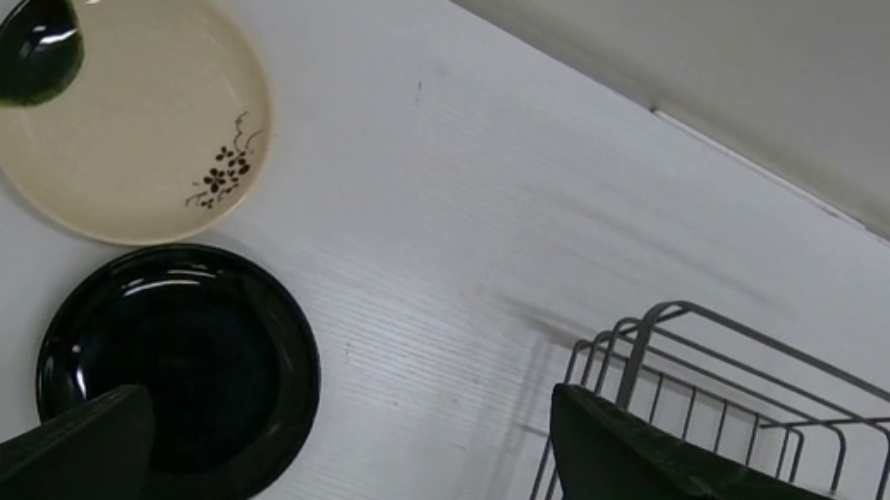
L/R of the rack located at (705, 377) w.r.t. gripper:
right
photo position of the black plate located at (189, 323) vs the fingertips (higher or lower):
higher
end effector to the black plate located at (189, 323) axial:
155 mm
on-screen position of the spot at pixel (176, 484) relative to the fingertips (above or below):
below
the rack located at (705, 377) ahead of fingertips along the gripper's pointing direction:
200 mm
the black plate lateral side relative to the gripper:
left
